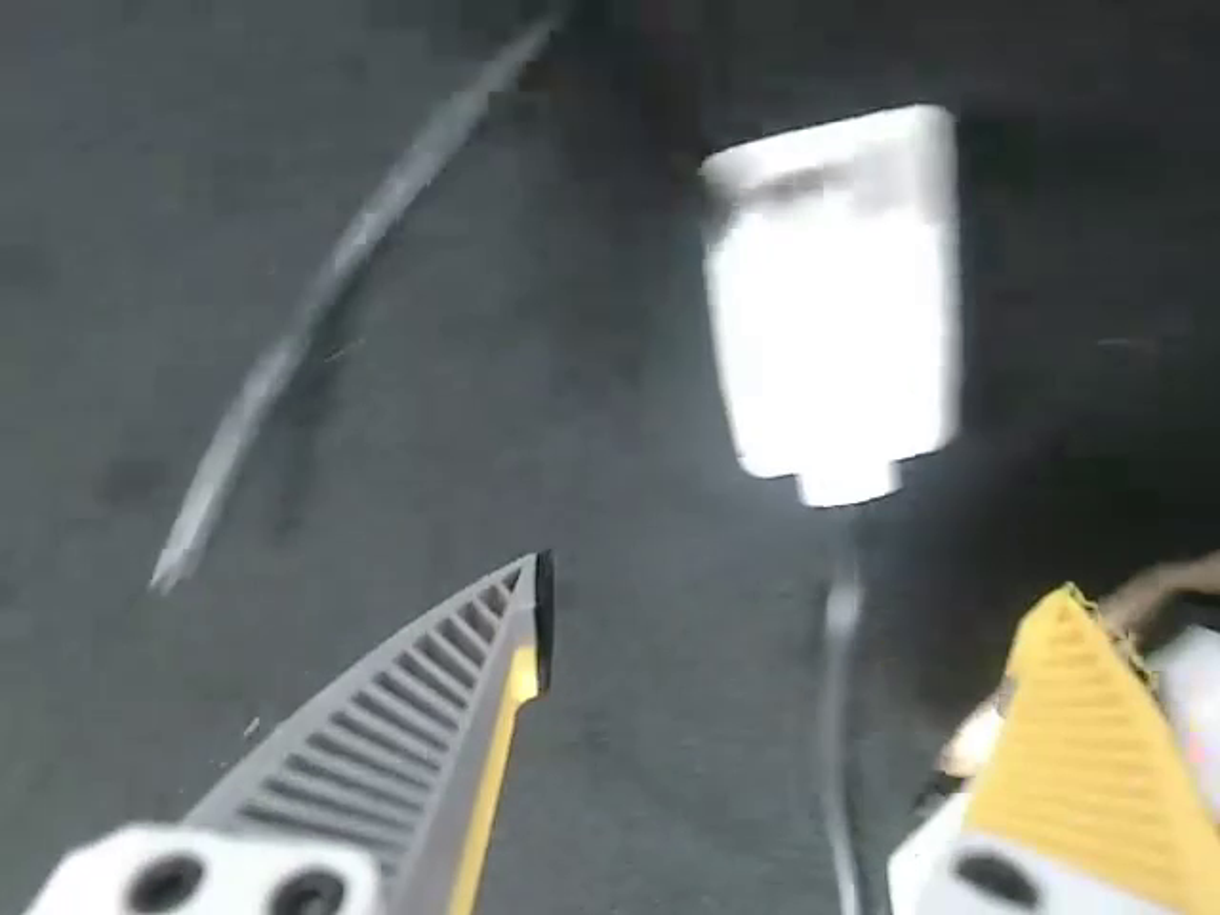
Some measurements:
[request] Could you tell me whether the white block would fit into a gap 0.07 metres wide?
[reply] Yes
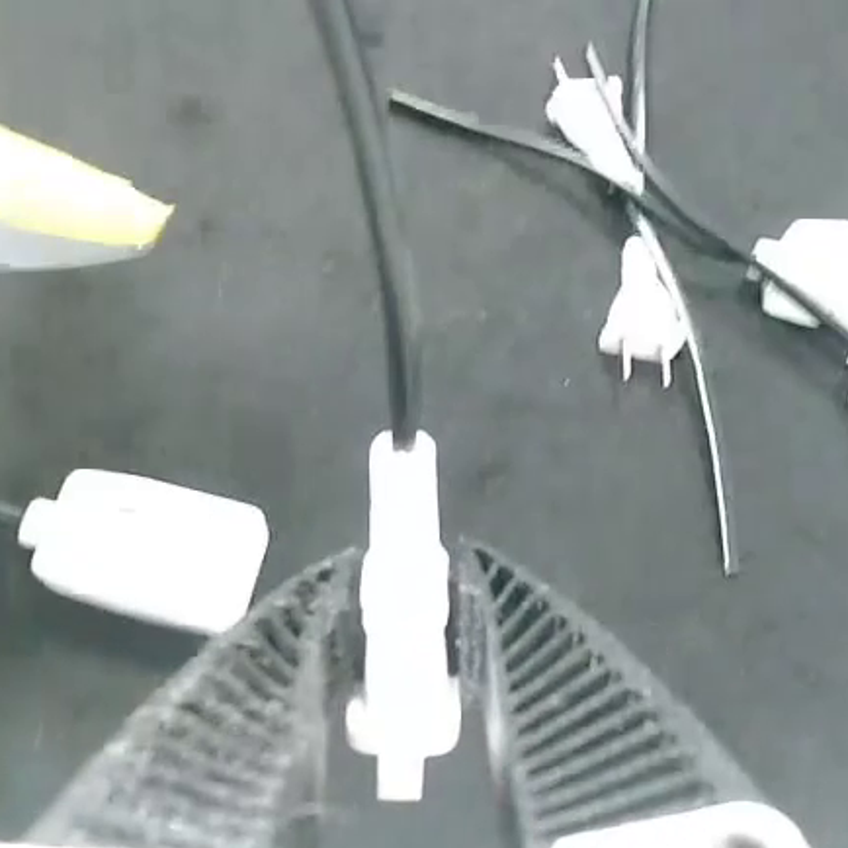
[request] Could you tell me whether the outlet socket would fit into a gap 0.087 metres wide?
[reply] Yes
